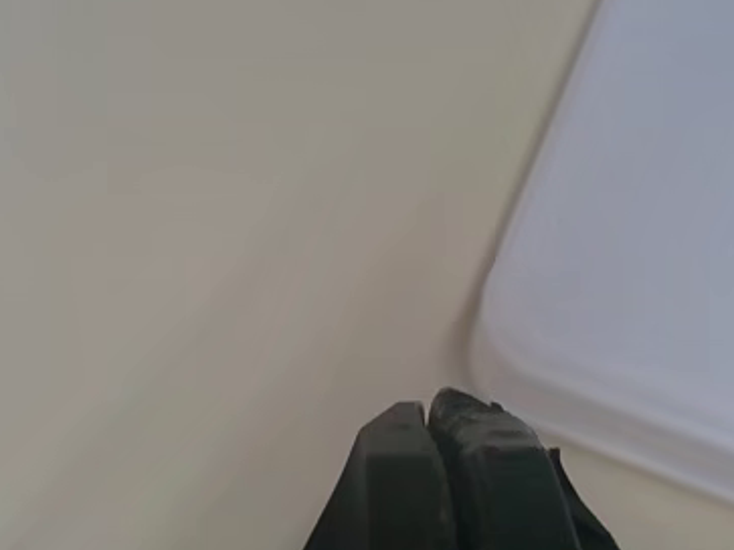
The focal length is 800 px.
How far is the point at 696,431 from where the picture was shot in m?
0.158

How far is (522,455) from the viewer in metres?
0.071

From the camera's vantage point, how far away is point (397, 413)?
8.6 centimetres

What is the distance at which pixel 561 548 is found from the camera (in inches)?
2.44

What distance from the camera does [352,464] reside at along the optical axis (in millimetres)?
74

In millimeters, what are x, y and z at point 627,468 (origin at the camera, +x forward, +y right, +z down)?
(171, 57, 42)

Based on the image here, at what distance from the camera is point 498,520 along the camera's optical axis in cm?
6.3

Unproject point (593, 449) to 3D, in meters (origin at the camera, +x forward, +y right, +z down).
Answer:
(0.173, 0.050, 0.039)

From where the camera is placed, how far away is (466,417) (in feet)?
0.258

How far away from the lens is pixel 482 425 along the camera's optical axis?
0.076 m

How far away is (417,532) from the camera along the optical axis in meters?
0.064
